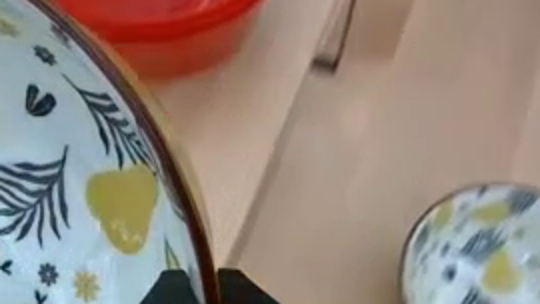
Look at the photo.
**Question:** Give me the range from the camera to pixel (413, 295).
1. 32 in
2. 15 in
3. 7 in
4. 3 in
**Answer:** 2.

**Question:** So how far is pixel (311, 7) from pixel (413, 295)?
1. 3 in
2. 2 in
3. 7 in
4. 5 in
**Answer:** 3.

**Question:** Relative to the camera, is pixel (471, 161) farther off than pixel (311, 7)?
1. Yes
2. No
**Answer:** 1.

**Question:** distance from camera to pixel (29, 171)?
1. 9 in
2. 5 in
3. 15 in
4. 3 in
**Answer:** 2.

